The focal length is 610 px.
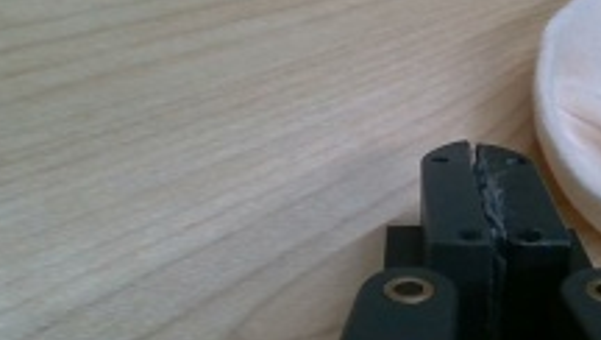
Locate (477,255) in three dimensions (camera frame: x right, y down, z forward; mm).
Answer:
(22, 10, 72)

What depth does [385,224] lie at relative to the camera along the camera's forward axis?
107 mm

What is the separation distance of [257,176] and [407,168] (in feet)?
0.093

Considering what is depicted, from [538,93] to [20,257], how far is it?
94mm

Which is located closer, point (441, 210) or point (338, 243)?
point (441, 210)

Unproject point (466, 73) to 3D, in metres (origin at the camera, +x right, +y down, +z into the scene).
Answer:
(0.036, -0.021, 0.128)

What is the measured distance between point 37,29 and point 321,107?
0.048m

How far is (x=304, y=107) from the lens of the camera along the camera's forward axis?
11.4cm

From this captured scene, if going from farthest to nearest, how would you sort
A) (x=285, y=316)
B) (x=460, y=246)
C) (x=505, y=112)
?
1. (x=505, y=112)
2. (x=285, y=316)
3. (x=460, y=246)

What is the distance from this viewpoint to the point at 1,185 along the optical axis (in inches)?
3.78

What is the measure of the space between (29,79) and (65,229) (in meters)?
0.026

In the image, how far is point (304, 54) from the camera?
12.0cm

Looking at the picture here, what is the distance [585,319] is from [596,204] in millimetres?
47

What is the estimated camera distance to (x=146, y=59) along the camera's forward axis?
0.364ft

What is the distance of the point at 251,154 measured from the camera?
0.107 metres

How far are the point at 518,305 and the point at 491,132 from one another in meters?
0.056

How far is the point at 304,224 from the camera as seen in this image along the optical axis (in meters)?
0.104

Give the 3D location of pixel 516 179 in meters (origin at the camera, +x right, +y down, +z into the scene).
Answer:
(0.032, 0.001, 0.087)

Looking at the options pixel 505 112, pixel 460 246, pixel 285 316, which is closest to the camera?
pixel 460 246

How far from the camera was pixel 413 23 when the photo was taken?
13.1 centimetres

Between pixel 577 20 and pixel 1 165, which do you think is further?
pixel 577 20

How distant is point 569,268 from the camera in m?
0.072
